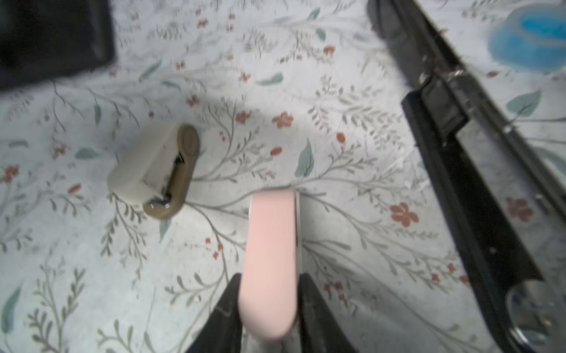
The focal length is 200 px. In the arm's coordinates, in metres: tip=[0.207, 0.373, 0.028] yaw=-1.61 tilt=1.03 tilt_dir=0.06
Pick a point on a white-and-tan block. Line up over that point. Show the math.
White-and-tan block: pixel (153, 171)
Going straight down, the gripper lands at: (270, 284)
Error right in the image ≈ -0.067 m
Error up in the image ≈ 0.056 m
Image right, in the arm's axes = (cos(yaw), sin(yaw)) = (cos(-1.61), sin(-1.61)) = (-0.039, -0.999)
Image up, in the arm's axes = (-sin(yaw), cos(yaw)) = (0.999, -0.039)
Move = error right * image right + error up * image up = -0.067 * (-0.039, -0.999) + 0.056 * (0.999, -0.039) = (0.059, 0.065) m
New position = tip + move = (0.207, 0.373) + (0.059, 0.065) = (0.266, 0.438) m
Length of the move = sqrt(0.059^2 + 0.065^2) = 0.088 m
Lined up before the move (within 0.02 m)? 0.088 >= 0.02, so no
